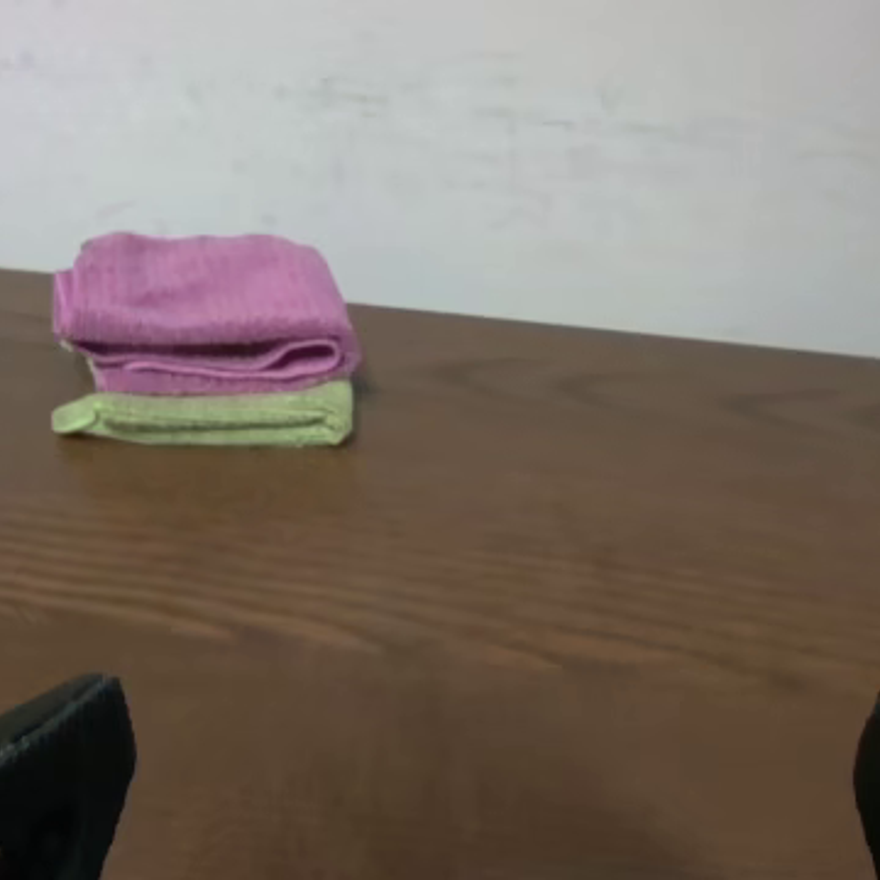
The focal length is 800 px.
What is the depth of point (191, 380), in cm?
42.8
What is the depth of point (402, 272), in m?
0.62
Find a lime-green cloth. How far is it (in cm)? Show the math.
Location: (301, 416)
Opposite edges: (55, 427), (350, 412)
Size in the image = sqrt((350 - 55)**2 + (427 - 412)**2) = 295 px
True size ~ 15.6 cm
Distance from the camera = focal length * true size / size in the image = 800 * 15.6 / 295 = 42.3 cm
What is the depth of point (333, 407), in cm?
44.3
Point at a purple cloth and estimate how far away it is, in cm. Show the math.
Location: (199, 316)
Opposite edges: (55, 314), (345, 314)
Size in the image = 345 - 55 = 290 px
True size ~ 15.1 cm
Distance from the camera = focal length * true size / size in the image = 800 * 15.1 / 290 = 41.7 cm
